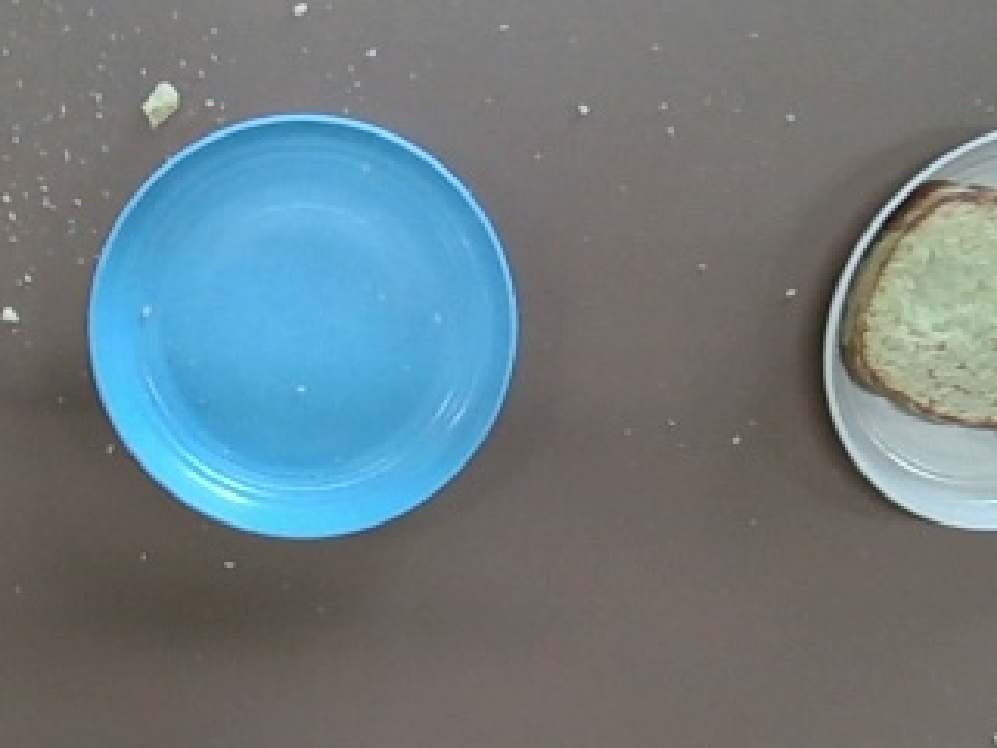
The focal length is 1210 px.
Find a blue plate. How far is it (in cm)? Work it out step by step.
Location: (299, 296)
Opposite edges: (91, 325), (514, 325)
Span in the image = 514 - 91 = 423 px
Actual span: about 19.6 cm
Depth = focal length * actual span / span in the image = 1210 * 19.6 / 423 = 56.1 cm
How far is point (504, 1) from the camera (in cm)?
53.7
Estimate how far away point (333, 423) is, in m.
0.588
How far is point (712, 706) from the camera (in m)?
0.652
